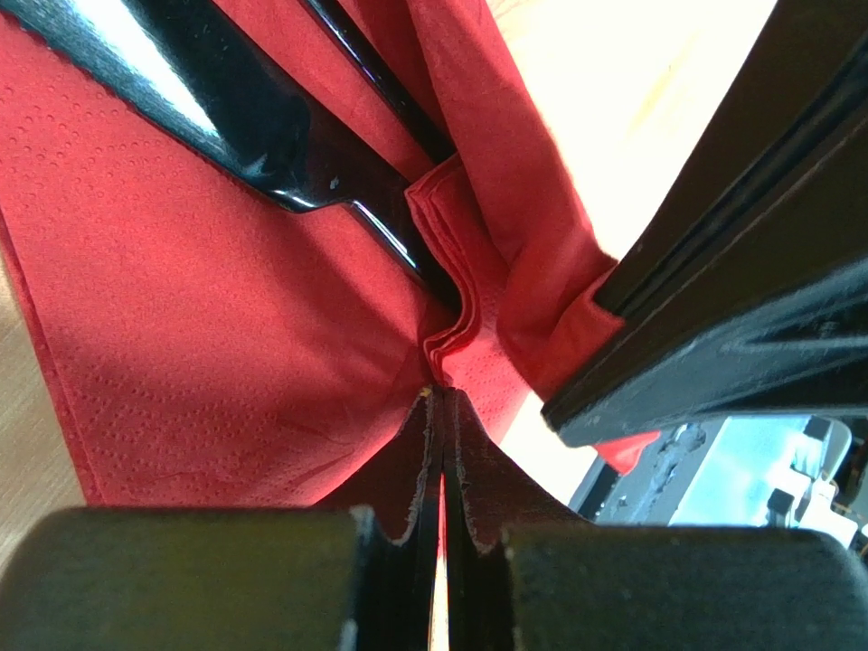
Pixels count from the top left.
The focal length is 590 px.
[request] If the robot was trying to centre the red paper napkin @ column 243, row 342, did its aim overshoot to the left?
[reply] no
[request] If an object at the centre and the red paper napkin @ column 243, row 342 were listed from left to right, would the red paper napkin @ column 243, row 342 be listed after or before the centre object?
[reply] before
